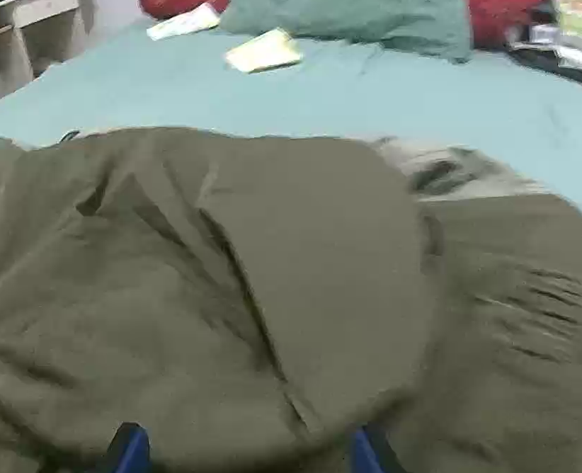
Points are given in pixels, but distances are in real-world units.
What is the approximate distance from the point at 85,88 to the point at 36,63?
1.19 m

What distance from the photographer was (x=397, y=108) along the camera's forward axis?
0.57 metres

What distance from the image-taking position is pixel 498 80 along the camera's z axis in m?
0.74

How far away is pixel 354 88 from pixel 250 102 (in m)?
0.16

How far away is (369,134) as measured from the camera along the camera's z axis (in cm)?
50.3

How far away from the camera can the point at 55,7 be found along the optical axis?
57.54 inches

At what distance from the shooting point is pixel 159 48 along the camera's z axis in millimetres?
965

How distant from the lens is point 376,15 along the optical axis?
0.86 metres

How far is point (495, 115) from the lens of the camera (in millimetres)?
580

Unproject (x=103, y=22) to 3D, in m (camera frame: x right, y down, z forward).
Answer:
(-0.840, -1.069, 1.780)

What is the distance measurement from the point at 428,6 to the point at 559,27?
1.389 ft

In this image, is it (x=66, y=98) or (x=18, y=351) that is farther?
(x=66, y=98)

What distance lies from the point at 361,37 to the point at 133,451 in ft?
3.19

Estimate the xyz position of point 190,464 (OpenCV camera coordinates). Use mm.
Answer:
(-39, 89, 153)

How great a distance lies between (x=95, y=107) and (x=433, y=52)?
67.0cm

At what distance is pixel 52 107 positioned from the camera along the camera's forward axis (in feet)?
2.25

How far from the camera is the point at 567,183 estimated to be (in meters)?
0.43

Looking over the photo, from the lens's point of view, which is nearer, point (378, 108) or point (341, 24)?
point (378, 108)

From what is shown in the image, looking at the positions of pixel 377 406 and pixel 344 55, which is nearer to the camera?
pixel 377 406

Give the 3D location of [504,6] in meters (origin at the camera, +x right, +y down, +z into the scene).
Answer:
(0.548, -0.616, 0.915)

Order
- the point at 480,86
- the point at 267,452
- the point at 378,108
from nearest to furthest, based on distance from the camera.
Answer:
1. the point at 267,452
2. the point at 378,108
3. the point at 480,86

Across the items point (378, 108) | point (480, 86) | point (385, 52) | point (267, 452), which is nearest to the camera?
point (267, 452)

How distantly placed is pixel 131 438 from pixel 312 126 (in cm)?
46.6
